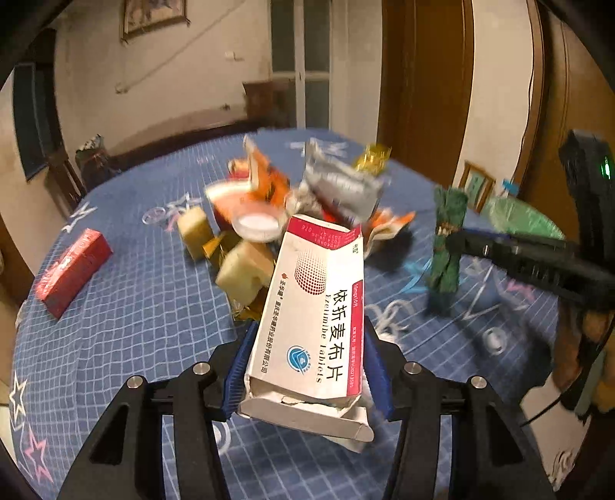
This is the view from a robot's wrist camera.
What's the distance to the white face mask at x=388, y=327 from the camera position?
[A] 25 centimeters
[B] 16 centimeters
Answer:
[B] 16 centimeters
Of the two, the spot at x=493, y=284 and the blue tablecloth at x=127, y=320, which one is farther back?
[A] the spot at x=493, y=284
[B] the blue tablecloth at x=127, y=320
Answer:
[A] the spot at x=493, y=284
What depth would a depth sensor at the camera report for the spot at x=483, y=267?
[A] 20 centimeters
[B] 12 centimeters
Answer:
[A] 20 centimeters
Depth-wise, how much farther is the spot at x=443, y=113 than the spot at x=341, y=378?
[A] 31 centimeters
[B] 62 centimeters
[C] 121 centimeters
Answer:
[C] 121 centimeters
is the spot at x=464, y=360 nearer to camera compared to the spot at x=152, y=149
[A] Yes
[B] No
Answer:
[A] Yes
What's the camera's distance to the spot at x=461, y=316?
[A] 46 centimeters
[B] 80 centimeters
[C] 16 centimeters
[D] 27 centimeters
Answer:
[C] 16 centimeters
